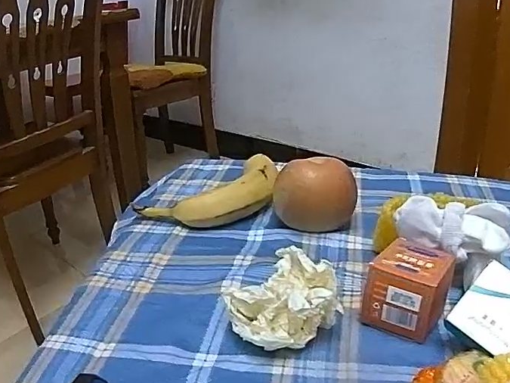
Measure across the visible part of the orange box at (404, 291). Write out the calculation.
True span ≈ 5.8 cm
Edges: (392, 332), (418, 245)
Span in pixels = √((418 − 392)² + (332 − 245)²) = 91 px
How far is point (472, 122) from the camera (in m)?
1.485
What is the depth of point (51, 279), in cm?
125.2
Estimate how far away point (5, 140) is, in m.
0.840
